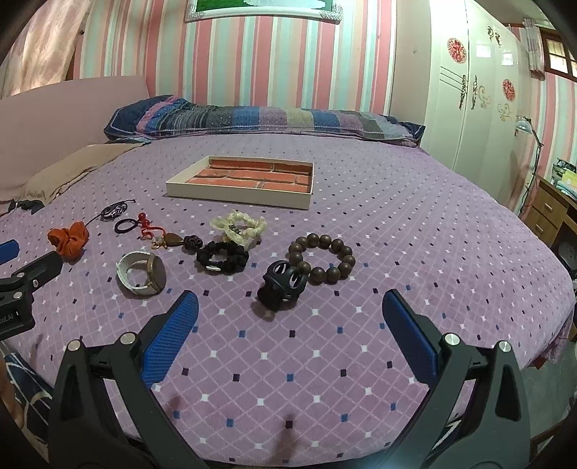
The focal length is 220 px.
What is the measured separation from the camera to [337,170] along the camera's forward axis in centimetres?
69.6

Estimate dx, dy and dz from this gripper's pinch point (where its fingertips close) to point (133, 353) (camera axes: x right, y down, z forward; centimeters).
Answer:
(-5.6, 0.8, -7.3)

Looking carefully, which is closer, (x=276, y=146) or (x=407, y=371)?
(x=407, y=371)

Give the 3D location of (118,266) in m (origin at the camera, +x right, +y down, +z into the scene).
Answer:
(-0.233, 0.051, 0.240)

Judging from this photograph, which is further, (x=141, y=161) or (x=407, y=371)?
(x=141, y=161)

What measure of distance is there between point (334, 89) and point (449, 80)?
1005 mm

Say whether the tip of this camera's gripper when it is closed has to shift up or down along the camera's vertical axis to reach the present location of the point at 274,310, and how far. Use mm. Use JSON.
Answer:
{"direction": "down", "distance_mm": 55}

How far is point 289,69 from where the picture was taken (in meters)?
1.535

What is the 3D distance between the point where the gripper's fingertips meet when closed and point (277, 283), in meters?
0.094

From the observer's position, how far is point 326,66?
1.517 metres

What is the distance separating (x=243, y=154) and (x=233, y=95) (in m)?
1.269

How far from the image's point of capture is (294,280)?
0.835 ft

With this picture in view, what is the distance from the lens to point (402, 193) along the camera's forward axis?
574mm

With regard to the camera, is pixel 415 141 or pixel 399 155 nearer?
pixel 399 155

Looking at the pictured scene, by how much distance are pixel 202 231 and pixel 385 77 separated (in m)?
2.112

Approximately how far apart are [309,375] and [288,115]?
133.8 centimetres

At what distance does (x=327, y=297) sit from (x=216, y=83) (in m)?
1.990

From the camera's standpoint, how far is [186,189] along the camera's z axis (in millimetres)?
453

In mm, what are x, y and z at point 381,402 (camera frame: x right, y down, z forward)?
(94, 173, 157)

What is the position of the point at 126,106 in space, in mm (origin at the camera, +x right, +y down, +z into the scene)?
(-1218, -932, 1158)

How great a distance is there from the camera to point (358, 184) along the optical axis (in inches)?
23.64

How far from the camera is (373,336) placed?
0.218m

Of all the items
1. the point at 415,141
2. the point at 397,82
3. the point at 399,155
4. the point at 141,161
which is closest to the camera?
the point at 141,161

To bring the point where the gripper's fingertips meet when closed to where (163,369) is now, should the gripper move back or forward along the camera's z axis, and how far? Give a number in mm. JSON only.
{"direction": "back", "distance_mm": 63}

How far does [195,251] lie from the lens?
31.3 centimetres

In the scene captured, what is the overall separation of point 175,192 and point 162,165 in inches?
12.90

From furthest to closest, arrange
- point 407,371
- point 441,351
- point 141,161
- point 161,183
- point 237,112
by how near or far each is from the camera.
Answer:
point 237,112, point 141,161, point 161,183, point 407,371, point 441,351
